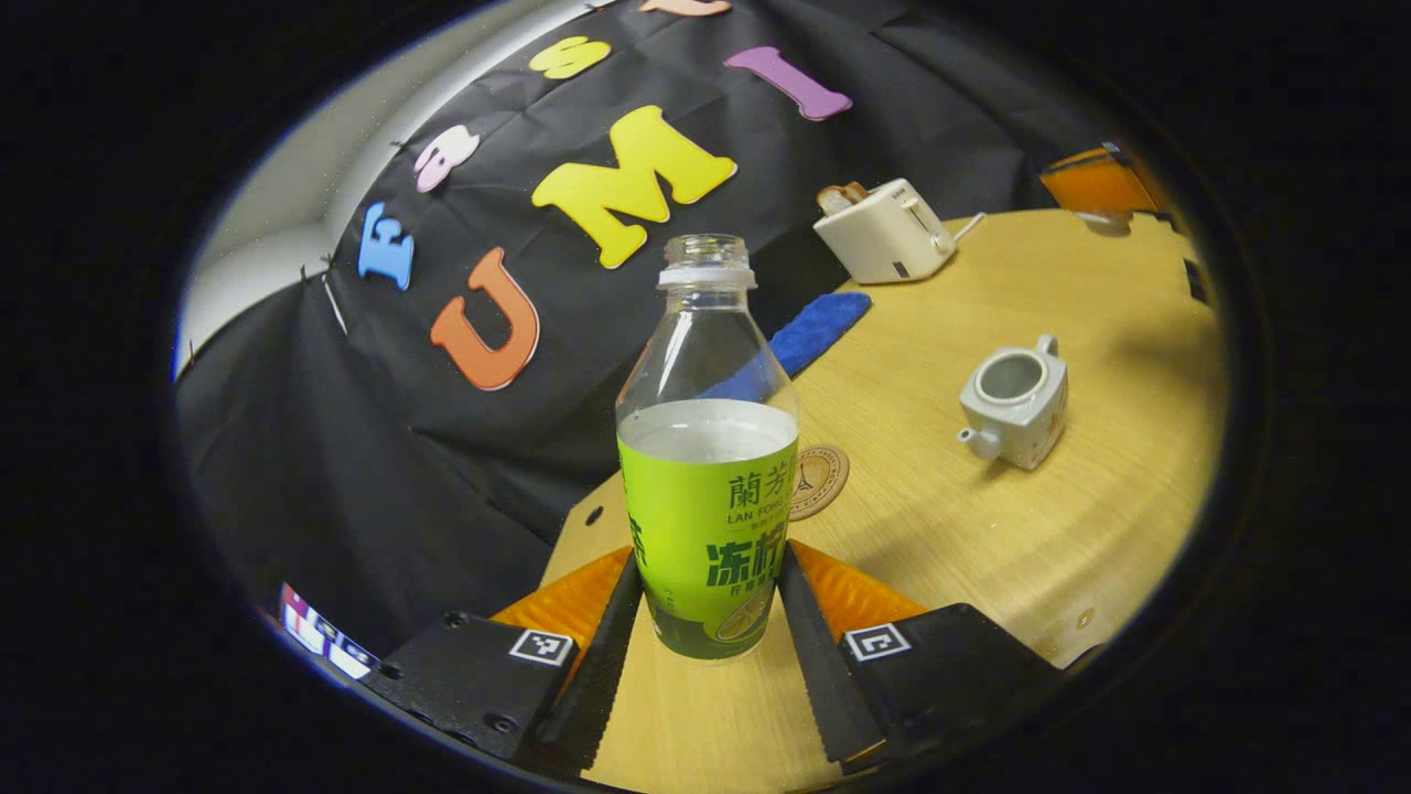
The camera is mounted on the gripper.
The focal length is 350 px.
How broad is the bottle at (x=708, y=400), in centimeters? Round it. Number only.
5

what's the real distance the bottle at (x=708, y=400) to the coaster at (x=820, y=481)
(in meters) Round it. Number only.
0.22

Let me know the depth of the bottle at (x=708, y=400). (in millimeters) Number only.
96

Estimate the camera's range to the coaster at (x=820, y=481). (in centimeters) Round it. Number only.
28

